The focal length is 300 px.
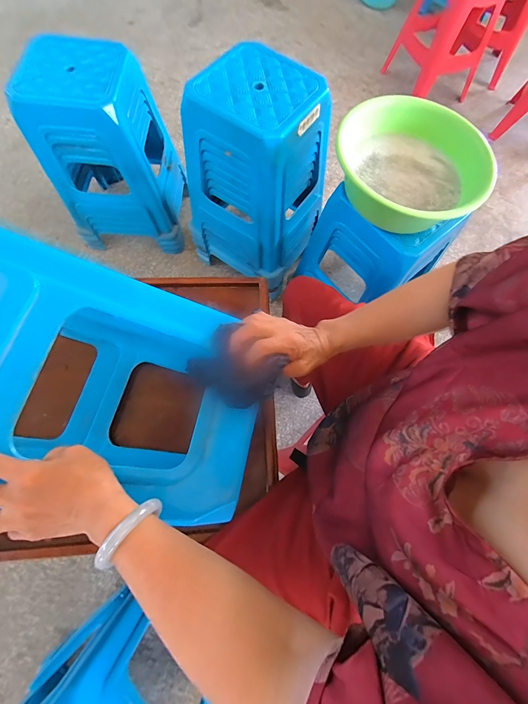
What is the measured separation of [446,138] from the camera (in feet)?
2.14

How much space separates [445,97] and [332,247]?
1.86m

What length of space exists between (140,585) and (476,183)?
3.178 ft

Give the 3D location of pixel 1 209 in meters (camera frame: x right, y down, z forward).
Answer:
(-1.143, -0.633, 1.391)

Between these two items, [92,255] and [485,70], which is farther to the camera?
[485,70]

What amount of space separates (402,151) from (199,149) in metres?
0.51

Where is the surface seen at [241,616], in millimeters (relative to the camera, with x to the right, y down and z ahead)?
(-18, 230, 281)

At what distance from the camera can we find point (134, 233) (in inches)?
48.56

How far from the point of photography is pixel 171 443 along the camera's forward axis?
0.68 m

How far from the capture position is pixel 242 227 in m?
0.92

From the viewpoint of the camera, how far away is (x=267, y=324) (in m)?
0.40

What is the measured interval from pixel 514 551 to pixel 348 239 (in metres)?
0.73

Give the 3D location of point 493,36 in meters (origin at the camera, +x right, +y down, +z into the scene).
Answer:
(1.250, -1.725, 1.463)

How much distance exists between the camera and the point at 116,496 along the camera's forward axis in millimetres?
328

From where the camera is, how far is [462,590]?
0.19 m

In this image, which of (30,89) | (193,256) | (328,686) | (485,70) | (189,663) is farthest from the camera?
(485,70)

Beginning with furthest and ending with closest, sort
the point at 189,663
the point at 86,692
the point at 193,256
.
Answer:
the point at 193,256
the point at 86,692
the point at 189,663

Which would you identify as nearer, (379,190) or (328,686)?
(328,686)

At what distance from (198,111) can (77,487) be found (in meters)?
0.77

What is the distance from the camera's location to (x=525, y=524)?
18.7 cm

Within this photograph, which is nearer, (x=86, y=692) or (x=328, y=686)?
(x=328, y=686)

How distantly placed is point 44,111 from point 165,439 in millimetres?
903

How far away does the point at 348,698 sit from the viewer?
0.656 ft
